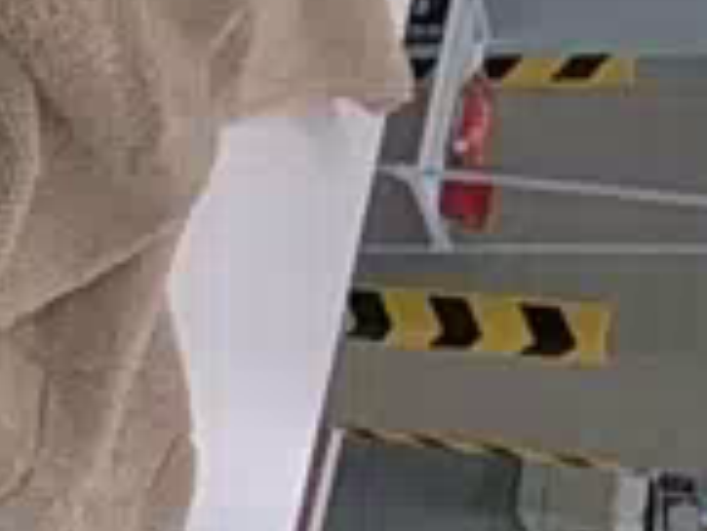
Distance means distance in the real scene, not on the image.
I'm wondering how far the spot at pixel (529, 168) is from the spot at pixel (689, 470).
about 0.89 meters
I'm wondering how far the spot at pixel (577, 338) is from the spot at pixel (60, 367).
about 1.95 meters
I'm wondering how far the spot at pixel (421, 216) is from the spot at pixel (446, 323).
about 0.24 meters
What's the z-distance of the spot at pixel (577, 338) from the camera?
about 2.19 meters
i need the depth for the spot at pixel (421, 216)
about 2.35 meters
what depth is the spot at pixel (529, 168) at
about 2.39 meters
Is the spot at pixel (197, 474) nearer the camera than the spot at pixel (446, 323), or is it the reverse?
the spot at pixel (197, 474)
